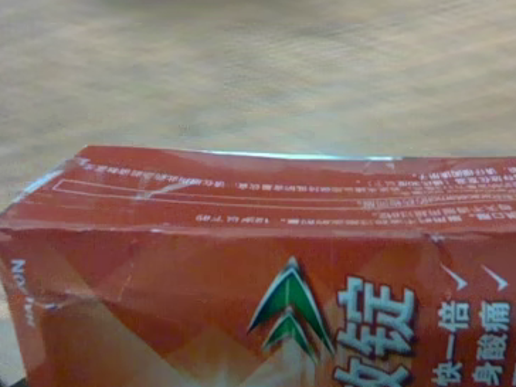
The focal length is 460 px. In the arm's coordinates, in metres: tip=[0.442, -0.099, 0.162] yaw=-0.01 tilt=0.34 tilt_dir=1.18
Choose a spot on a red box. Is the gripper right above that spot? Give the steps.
Red box: at (268, 299)
Where the gripper would land: (278, 205)
Gap right in the picture ≈ -0.010 m
Gap up in the picture ≈ 0.026 m (as if seen from straight overhead; perspective puts the point's pixel below the landing spot)
Picture right, in the arm's axes = (cos(yaw), sin(yaw)) = (cos(-0.01), sin(-0.01)) = (1.000, -0.010)
Picture up, in the arm's axes = (-sin(yaw), cos(yaw)) = (0.010, 1.000)
Move = gap right * picture right + gap up * picture up = -0.010 * (1.000, -0.010) + 0.026 * (0.010, 1.000) = (-0.010, 0.026) m
New position = tip + move = (0.442, -0.099) + (-0.010, 0.026) = (0.432, -0.073) m
Length of the move = sqrt((-0.010)^2 + 0.026^2) = 0.028 m
Lined up (within 0.02 m)? 0.028 >= 0.02, so no
